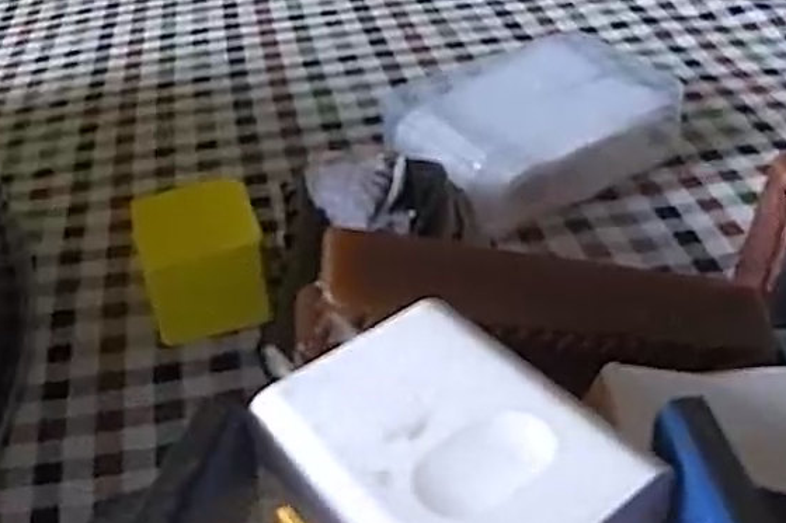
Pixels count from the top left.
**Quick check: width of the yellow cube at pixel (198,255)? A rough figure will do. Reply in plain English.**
Around 1 inch across.

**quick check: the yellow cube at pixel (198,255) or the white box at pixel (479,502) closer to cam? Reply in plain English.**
The closer one is the white box.

